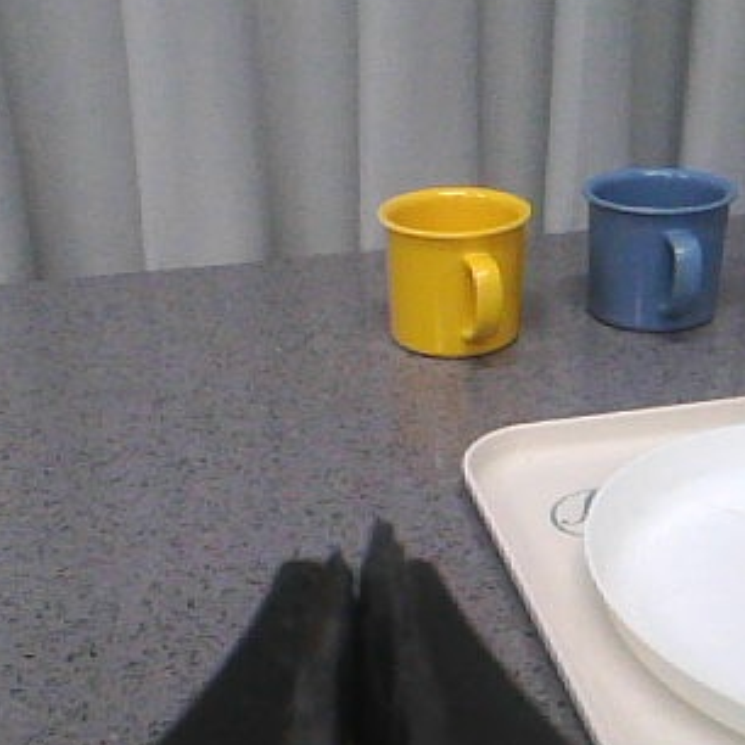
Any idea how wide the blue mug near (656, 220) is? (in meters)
0.065 meters
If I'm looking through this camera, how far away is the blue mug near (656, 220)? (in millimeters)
582 millimeters
